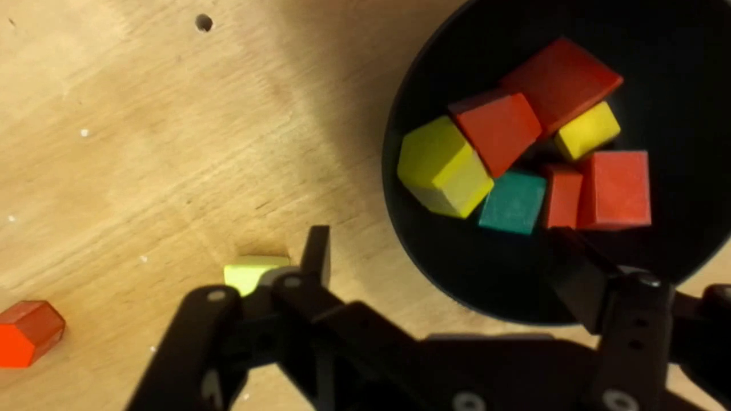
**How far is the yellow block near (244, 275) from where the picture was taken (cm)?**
25.3 cm.

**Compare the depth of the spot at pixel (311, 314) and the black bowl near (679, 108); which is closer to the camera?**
The spot at pixel (311, 314).

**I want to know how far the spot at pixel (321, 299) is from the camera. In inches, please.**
4.2 in.

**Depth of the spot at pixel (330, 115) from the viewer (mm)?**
251 mm.

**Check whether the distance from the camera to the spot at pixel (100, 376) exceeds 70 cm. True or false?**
False.

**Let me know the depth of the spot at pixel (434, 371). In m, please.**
0.074 m.

